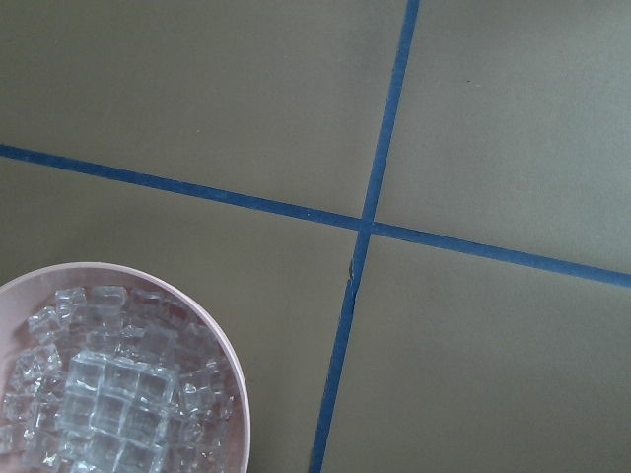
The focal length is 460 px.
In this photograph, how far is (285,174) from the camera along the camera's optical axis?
37.4 centimetres

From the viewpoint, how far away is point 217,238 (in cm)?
37.2

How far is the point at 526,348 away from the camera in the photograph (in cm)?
35.8

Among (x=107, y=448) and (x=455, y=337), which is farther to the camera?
(x=455, y=337)

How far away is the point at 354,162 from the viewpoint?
373 millimetres

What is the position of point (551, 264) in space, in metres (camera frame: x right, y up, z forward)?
(0.186, -0.024, 0.362)

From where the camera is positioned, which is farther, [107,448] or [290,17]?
[290,17]

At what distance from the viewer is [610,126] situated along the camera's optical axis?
368 mm

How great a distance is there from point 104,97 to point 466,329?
35.5 centimetres

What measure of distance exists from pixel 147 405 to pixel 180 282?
3.91 inches

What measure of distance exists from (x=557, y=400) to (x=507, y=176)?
18.0 cm

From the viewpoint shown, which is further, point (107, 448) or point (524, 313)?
point (524, 313)

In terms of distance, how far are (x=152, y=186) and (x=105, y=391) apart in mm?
162

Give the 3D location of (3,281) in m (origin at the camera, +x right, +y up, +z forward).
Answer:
(-0.259, -0.038, 0.376)

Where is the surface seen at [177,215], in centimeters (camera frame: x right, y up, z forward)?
(-11.4, 1.6, 37.5)

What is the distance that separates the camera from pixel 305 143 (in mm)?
376

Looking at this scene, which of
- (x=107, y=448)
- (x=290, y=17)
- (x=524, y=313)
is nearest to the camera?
(x=107, y=448)

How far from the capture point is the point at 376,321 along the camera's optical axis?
1.191 ft

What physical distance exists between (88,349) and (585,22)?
0.46 meters

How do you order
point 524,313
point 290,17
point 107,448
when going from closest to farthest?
point 107,448
point 524,313
point 290,17

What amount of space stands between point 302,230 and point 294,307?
0.06 metres

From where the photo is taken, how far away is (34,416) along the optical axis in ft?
1.04

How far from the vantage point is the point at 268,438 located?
0.36 m
